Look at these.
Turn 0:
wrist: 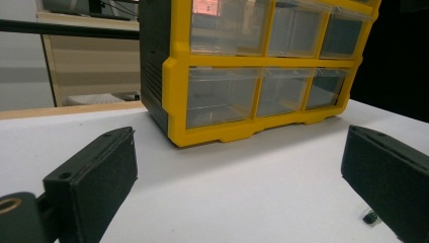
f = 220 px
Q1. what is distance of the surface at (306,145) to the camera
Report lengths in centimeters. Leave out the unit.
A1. 33.8

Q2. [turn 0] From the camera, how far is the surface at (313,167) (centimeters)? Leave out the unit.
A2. 28.3

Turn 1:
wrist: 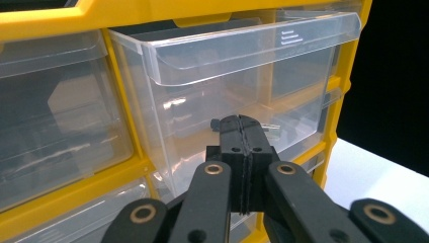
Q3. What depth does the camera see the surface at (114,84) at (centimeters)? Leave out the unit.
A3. 12.4

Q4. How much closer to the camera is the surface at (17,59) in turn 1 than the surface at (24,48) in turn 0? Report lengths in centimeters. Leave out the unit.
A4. 94.1

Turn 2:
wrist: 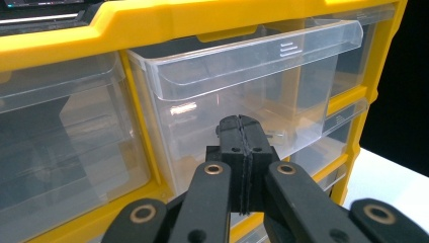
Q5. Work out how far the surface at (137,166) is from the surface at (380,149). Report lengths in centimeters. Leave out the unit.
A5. 64.4

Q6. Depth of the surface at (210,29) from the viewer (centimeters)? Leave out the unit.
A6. 11.0

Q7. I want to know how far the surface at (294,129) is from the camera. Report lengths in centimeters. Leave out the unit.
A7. 18.8

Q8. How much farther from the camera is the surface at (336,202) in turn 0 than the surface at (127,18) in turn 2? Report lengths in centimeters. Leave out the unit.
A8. 14.0

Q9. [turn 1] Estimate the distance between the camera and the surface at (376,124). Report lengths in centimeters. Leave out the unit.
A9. 57.8

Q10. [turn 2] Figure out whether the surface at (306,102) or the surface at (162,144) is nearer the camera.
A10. surface at (162,144)

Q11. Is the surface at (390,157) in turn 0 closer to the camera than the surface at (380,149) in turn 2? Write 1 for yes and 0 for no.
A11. 1

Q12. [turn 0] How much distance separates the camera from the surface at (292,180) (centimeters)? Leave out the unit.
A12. 25.3

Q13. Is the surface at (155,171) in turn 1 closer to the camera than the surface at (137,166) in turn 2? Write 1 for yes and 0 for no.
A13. 0

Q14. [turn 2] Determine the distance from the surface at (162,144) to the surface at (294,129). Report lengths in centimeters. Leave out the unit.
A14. 12.0

